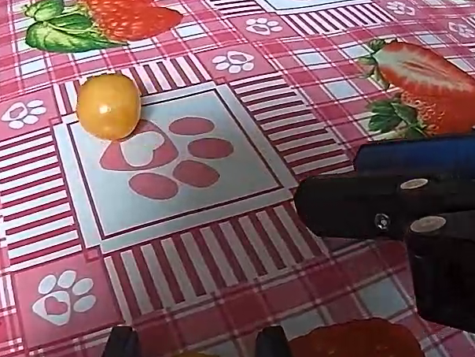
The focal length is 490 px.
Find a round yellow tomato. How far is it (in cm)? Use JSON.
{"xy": [107, 105], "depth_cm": 17.0}
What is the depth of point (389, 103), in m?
0.199
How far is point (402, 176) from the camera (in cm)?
11.4
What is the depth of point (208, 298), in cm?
13.9
